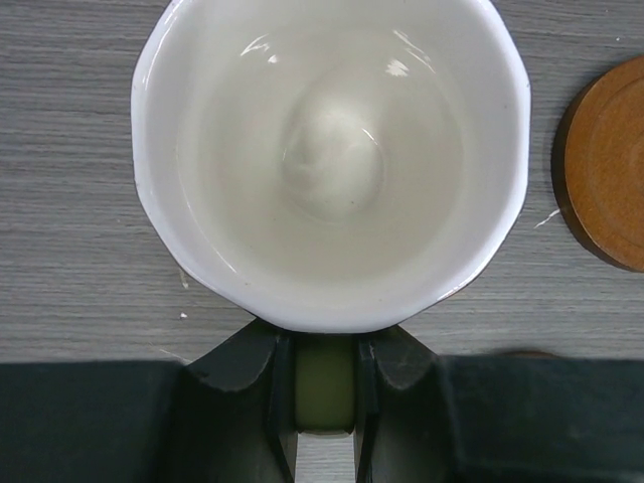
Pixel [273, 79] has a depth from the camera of 11 centimetres.
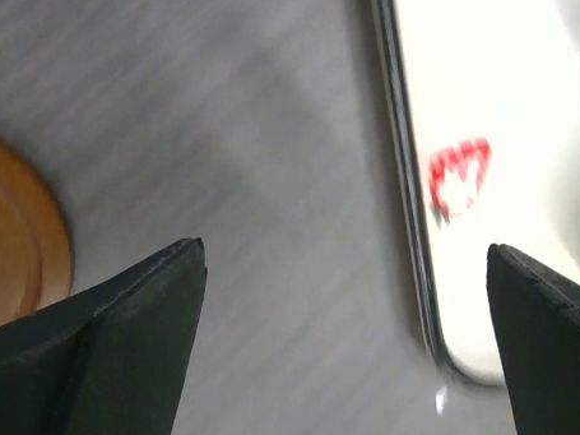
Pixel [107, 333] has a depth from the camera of 9 centimetres.
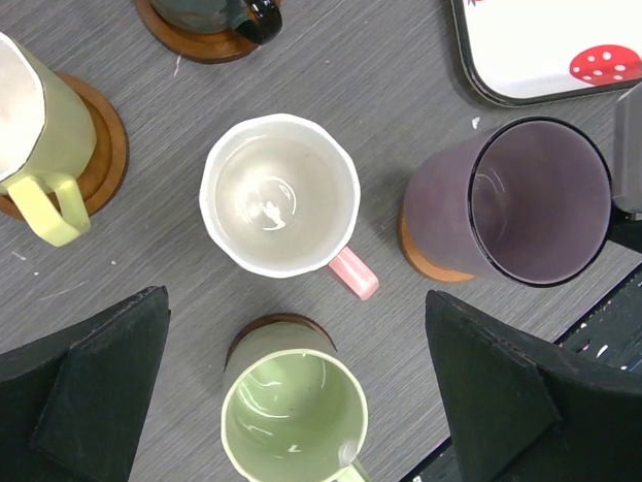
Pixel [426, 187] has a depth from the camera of 29 centimetres.
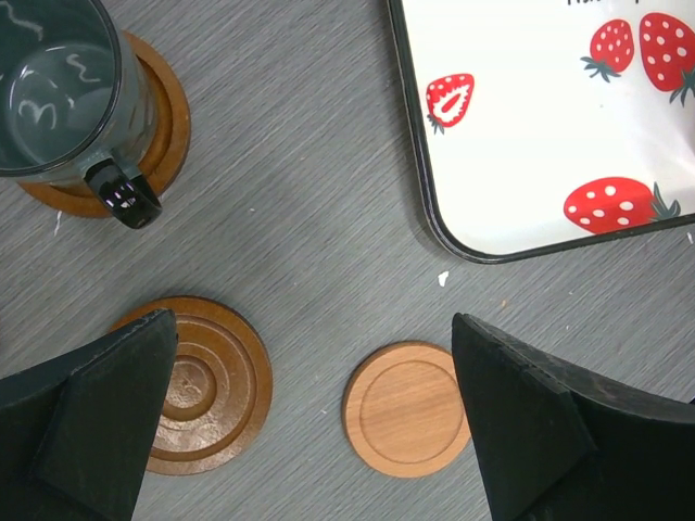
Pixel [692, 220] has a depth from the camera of 33 centimetres.
